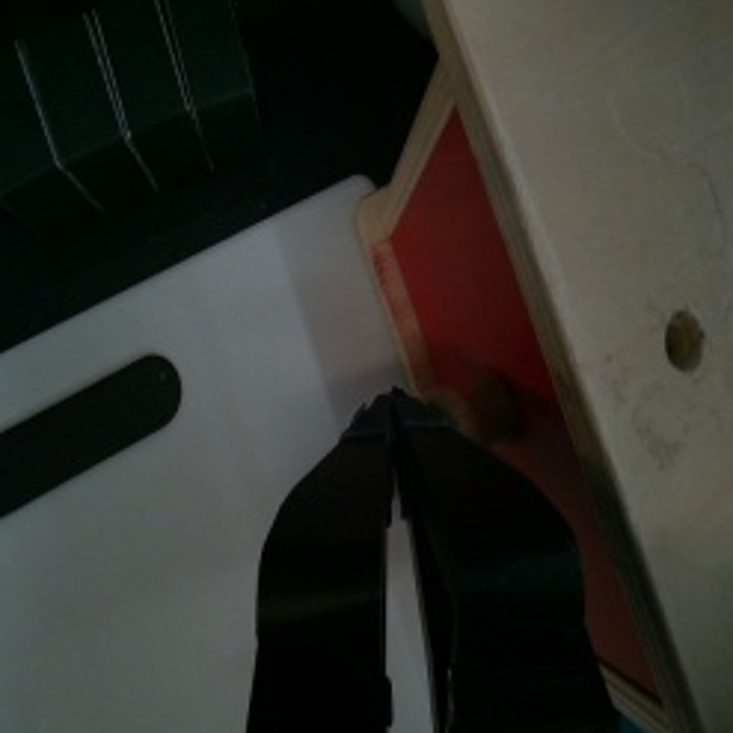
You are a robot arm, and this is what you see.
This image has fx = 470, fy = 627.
### From where the camera sits, does the point at (25, 111) lie nearer than the point at (200, 535)?
yes

### distance from camera to the point at (111, 595)? (Unit: cm)
approx. 18.8 cm

### Guess how far the point at (253, 458) is from the lens. (Unit: cm)
approx. 19.9 cm

### Say whether the point at (345, 316) is located less than 10 cm from the camera that shot this.
no

### please estimate depth for the point at (259, 514)
(Unit: cm)
approx. 19.8 cm

